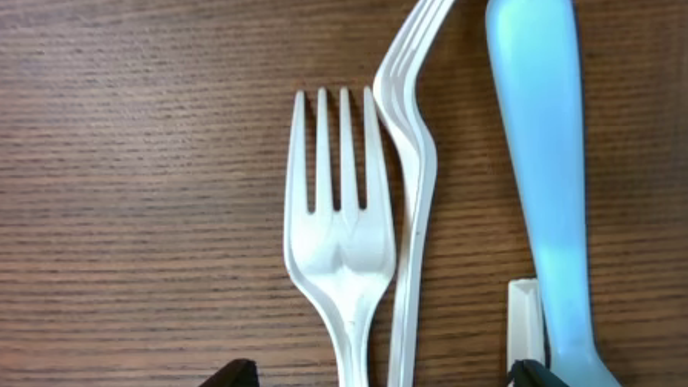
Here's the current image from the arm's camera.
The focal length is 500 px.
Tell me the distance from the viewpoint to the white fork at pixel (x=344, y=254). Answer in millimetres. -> Estimated at 126 mm.
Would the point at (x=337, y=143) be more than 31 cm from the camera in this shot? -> no
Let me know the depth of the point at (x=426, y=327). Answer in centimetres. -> The camera is 14.1 cm from the point at (x=426, y=327).
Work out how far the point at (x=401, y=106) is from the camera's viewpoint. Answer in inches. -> Close to 5.1 in.
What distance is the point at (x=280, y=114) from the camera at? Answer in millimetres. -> Close to 137 mm.
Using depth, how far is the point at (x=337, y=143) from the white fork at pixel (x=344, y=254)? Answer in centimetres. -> About 3.0 cm, straight-line.
